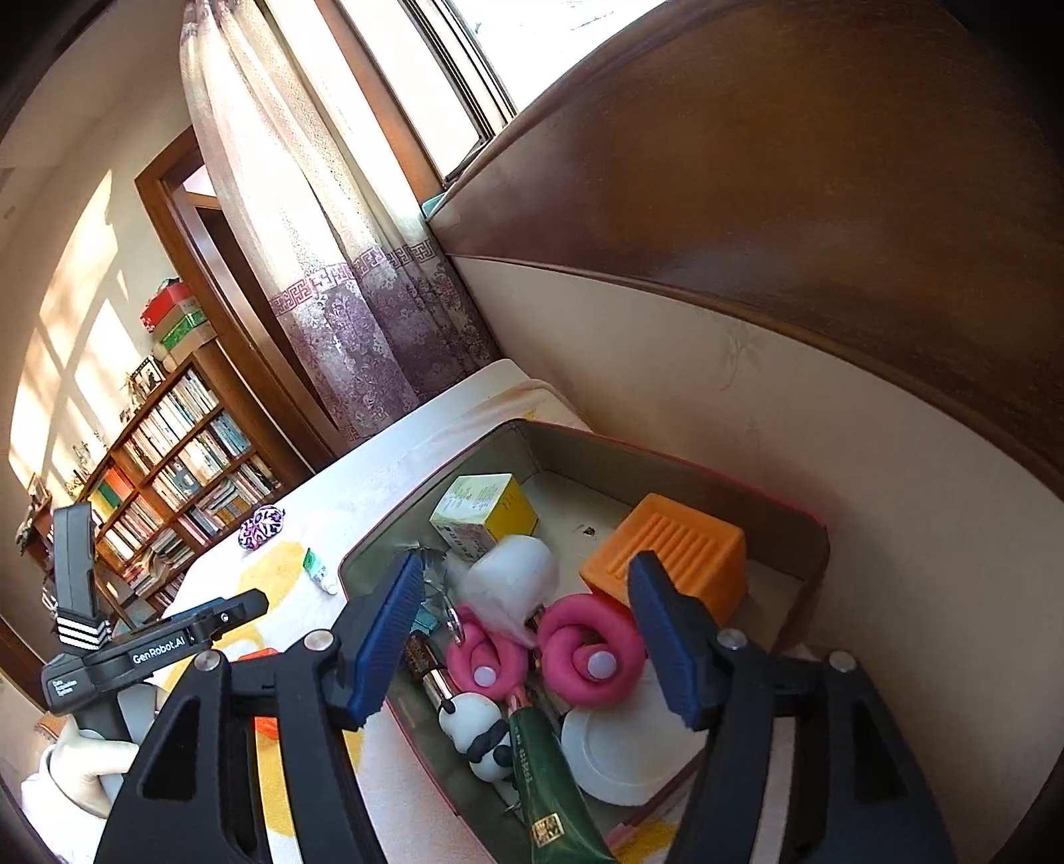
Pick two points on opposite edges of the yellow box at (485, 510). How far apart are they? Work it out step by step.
True size ≈ 6.4 cm
Opposite edges: (440, 537), (521, 489)
Size in the image = √((521 − 440)² + (537 − 489)²) = 94 px
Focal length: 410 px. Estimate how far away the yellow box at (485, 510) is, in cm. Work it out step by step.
Distance from the camera = focal length × true size ÷ size in the image = 410 × 6.4 ÷ 94 = 27.9 cm
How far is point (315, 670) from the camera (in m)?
0.07
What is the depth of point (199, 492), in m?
1.55
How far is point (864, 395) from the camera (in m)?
0.10
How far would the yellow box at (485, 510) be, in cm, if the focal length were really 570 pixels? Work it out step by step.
Distance from the camera = focal length × true size ÷ size in the image = 570 × 6.4 ÷ 94 = 38.8 cm
